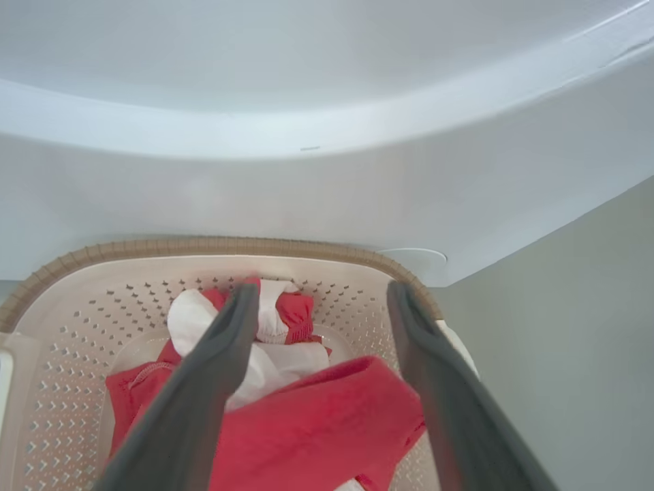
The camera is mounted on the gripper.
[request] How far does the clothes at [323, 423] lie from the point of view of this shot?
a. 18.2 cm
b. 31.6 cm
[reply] a
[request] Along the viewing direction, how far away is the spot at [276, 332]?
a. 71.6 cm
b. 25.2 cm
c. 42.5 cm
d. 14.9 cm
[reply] b
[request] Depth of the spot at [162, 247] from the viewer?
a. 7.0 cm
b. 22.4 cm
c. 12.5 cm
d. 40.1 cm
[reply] b
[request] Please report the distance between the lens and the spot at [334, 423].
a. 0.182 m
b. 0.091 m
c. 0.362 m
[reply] a
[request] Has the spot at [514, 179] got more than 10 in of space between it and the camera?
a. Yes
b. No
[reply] b
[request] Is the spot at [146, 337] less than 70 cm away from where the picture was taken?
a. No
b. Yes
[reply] b
